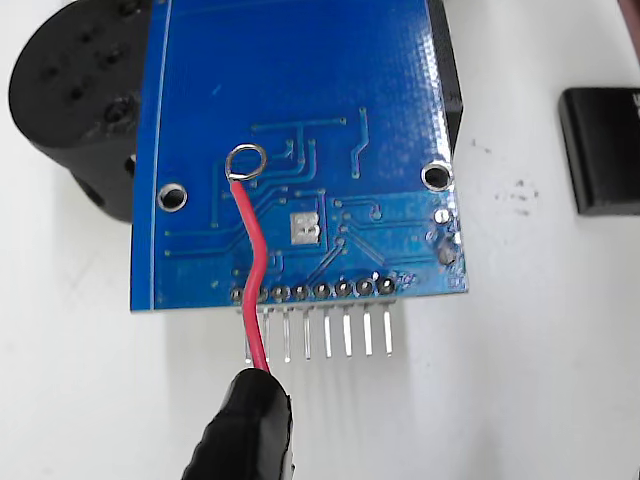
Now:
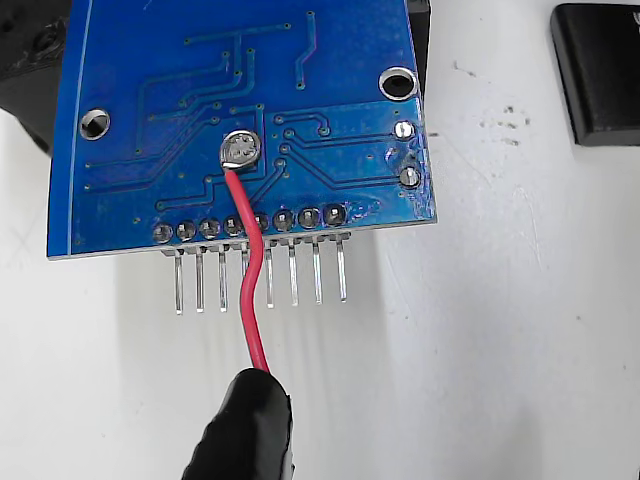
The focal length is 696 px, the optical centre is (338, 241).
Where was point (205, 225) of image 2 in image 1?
[277, 291]
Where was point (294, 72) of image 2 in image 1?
[350, 162]
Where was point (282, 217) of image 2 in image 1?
[343, 286]
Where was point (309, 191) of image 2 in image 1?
[364, 265]
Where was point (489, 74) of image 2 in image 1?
[504, 150]
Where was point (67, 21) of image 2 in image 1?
[139, 98]
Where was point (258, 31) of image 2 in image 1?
[318, 123]
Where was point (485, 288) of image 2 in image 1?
[496, 341]
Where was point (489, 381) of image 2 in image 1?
[498, 421]
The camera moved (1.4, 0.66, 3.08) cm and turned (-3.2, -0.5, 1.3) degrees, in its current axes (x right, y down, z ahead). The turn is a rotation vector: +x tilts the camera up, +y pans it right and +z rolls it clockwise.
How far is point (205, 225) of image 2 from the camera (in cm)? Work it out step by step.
In image 1: (277, 291)
Lens distortion: small
Without the rotation = (277, 291) rotated by (3.2, 0.5, -1.3) degrees = (284, 253)
Shift in x = 284 - 205 = 79 px
Pixels from centre = 284 - 338 = -54 px
Depth = (focal length * move right - pixels from centre * move ahead) / shift = (696 * 1.4 - (-54) * 3.08) / 79 = (974.4 - (-166.32)) / 79 = 1140.72 / 79 = 14.4 cm
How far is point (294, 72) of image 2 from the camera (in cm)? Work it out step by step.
In image 1: (350, 162)
Lens distortion: too large to triangulate
Estimated depth ≈ 15.0 cm
